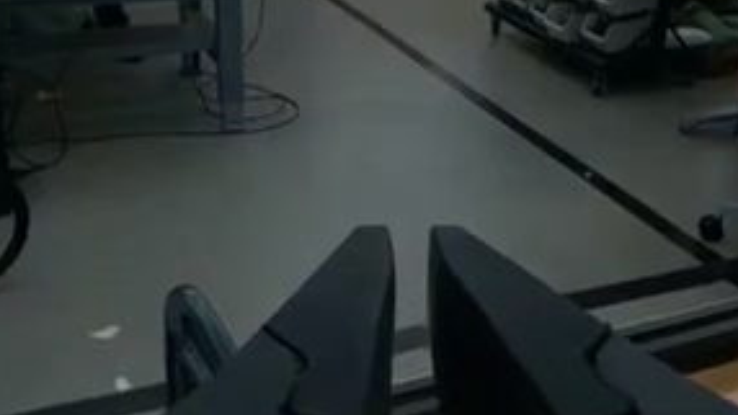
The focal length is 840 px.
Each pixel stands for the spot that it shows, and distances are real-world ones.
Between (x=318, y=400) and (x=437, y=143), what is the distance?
2.571 metres

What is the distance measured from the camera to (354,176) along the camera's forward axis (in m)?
2.415

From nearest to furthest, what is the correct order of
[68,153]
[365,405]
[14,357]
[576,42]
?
1. [365,405]
2. [14,357]
3. [68,153]
4. [576,42]

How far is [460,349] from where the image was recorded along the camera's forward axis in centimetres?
9.0

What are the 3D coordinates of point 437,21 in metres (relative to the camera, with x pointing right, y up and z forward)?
(0.303, 0.833, 3.689)

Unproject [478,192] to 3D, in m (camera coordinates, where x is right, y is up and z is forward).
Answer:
(0.302, 0.047, 2.338)

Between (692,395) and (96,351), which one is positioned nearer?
(692,395)

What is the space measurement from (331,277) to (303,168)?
236.4 cm

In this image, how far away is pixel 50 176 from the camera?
7.812 feet

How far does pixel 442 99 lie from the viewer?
2910 millimetres

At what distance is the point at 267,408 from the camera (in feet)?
0.204

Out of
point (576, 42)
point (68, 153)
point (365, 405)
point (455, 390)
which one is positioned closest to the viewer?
point (365, 405)

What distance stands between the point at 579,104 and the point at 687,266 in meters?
1.014

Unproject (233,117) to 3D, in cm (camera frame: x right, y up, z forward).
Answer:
(-44.8, 30.0, 272.9)

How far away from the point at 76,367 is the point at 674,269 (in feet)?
4.490

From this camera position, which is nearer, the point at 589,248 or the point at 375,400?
the point at 375,400

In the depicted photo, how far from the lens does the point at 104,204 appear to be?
224.1cm

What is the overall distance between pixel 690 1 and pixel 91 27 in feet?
7.585

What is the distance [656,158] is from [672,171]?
9.6 cm

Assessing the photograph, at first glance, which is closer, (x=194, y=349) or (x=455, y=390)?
(x=455, y=390)

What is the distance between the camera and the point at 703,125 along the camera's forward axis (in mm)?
2684

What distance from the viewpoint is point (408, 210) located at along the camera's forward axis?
2260mm

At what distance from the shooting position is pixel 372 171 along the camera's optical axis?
243.3 cm
